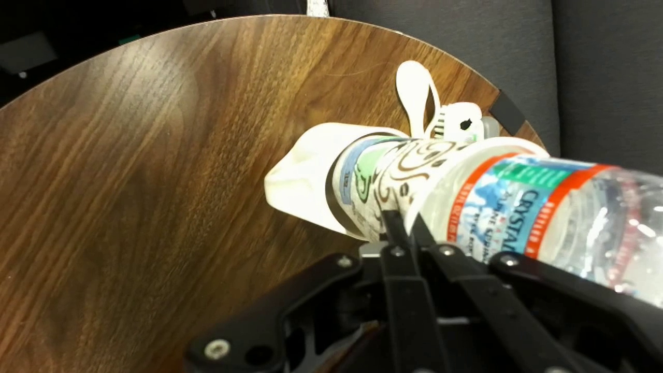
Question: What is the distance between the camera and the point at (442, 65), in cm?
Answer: 38.0

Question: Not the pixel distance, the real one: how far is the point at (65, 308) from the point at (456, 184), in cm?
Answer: 31.6

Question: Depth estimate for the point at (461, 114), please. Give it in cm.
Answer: 37.1

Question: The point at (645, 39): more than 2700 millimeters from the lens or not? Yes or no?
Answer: No

